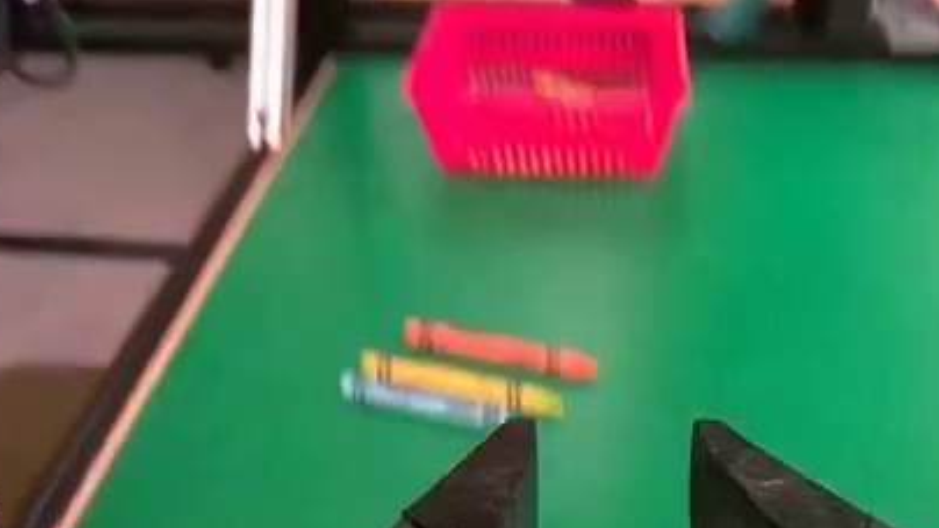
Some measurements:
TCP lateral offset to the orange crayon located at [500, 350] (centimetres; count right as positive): -3
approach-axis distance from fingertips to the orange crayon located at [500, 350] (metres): 0.23
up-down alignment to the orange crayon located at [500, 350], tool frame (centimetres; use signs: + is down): 7
